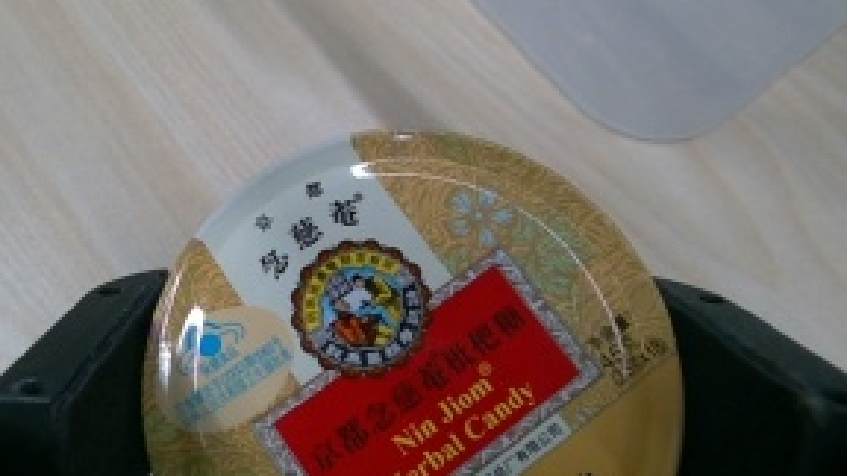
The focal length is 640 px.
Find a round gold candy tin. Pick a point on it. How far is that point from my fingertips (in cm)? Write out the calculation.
Where the fingertips would meet: pixel (384, 298), depth ≈ 11.2 cm
Round gold candy tin: pixel (416, 383), depth ≈ 7.1 cm
Ahead = object depth − fingertip depth = 7.1 − 11.2 = -4.1 cm
Right of the fingertips ≈ 0.0 cm
Down from the fingertips ≈ 0.7 cm
Total distance = √(ahead² + right² + down²) = √((-4.1)² + 0.0² + 0.7²) = 4.2 cm
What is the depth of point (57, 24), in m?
0.183
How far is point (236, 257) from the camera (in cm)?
7.4
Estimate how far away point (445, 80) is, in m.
0.180
